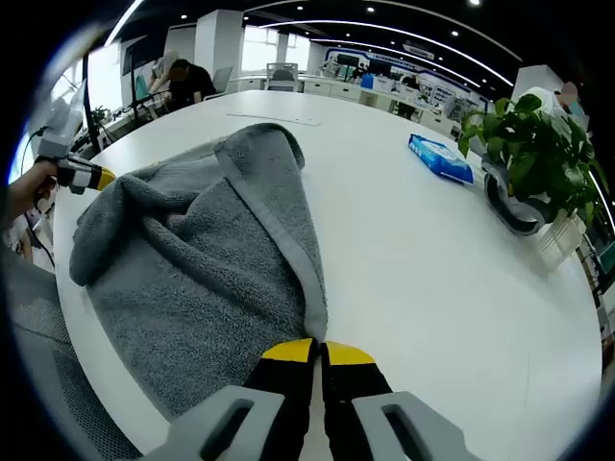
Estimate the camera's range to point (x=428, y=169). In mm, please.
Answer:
345 mm
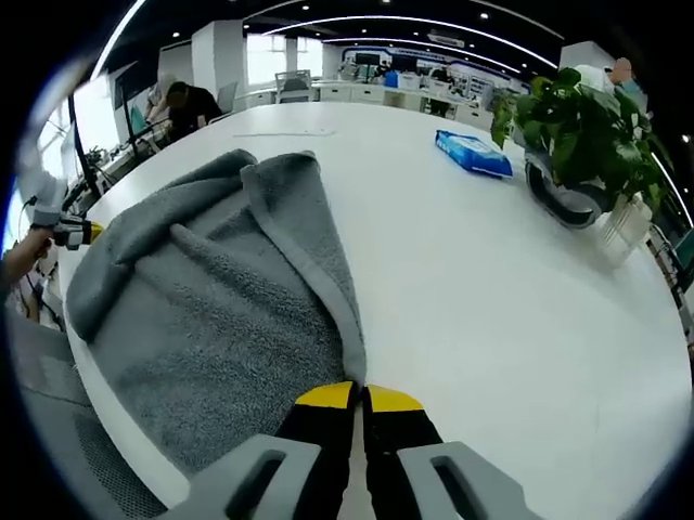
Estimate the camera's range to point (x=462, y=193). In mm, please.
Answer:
276 mm
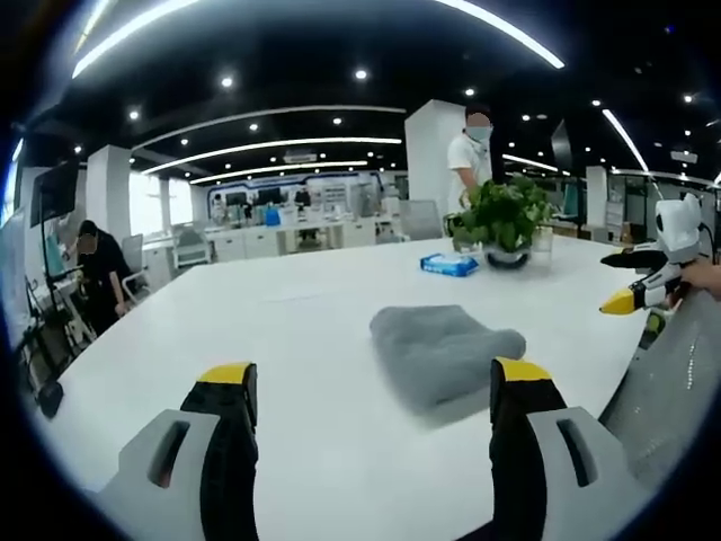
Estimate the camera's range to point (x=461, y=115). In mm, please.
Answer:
3449 mm
